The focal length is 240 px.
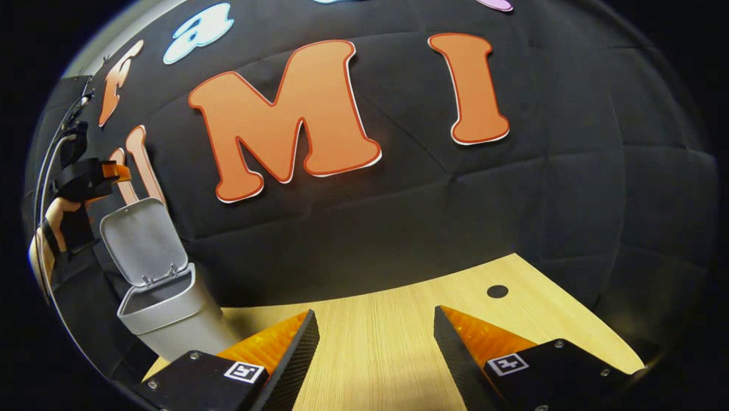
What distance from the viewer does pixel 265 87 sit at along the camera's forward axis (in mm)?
431

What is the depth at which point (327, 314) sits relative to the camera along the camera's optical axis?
60.7cm

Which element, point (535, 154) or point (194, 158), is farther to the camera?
point (535, 154)

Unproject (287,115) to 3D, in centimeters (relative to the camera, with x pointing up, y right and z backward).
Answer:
(21.9, -15.9, -46.1)

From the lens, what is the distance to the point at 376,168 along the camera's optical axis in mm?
530

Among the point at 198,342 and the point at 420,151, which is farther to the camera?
the point at 420,151

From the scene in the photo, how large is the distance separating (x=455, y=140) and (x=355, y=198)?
0.279 metres

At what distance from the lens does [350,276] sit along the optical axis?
2.078 ft

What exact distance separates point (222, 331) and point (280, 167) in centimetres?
41.4

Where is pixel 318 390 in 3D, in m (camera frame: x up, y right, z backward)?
(-0.411, -0.090, -0.334)

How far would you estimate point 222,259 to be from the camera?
579 mm

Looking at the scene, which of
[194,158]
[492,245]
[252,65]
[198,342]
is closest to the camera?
[198,342]

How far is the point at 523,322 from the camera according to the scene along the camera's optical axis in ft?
1.300

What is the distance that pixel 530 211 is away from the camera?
60.9cm

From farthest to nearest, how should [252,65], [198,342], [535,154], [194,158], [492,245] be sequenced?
1. [492,245]
2. [535,154]
3. [194,158]
4. [252,65]
5. [198,342]

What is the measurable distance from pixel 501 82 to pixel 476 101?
0.110 metres

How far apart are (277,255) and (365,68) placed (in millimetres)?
551

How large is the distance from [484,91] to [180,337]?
0.890 m

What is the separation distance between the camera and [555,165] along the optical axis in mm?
558

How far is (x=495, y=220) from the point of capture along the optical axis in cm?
61.0

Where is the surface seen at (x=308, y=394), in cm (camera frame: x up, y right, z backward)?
(-41.8, -11.0, -32.4)

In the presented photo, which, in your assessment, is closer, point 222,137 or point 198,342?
point 198,342

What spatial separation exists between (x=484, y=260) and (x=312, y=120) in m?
0.643
